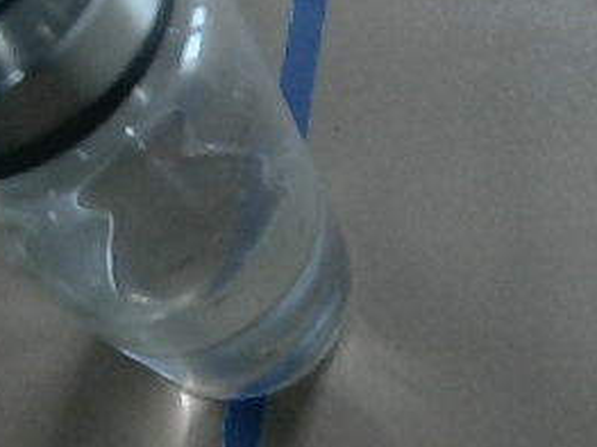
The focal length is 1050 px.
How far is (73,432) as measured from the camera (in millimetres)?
272

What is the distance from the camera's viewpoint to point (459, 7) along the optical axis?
287 millimetres

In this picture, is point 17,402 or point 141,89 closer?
point 141,89

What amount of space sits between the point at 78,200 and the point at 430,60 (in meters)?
0.162

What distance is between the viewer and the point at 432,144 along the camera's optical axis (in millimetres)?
278

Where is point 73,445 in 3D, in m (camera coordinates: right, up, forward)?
(-0.057, -0.056, 0.272)

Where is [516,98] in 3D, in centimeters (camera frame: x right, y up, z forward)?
(5.7, 3.3, 27.8)

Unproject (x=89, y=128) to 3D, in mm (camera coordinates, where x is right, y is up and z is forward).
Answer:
(-26, 12, 127)

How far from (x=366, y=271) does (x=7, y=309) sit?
9.7 centimetres

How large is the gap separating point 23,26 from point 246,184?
67mm

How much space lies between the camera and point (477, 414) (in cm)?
25.9

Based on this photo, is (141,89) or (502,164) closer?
(141,89)

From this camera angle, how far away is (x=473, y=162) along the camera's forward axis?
0.903ft

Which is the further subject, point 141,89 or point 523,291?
point 523,291

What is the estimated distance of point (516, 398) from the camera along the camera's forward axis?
259 millimetres

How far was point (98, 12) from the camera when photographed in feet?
0.385

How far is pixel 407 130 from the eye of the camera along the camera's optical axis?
0.280m

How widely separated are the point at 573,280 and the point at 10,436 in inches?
5.83

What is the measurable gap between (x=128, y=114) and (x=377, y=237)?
15.0cm

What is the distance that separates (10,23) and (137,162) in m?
0.034

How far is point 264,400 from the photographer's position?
0.877 ft
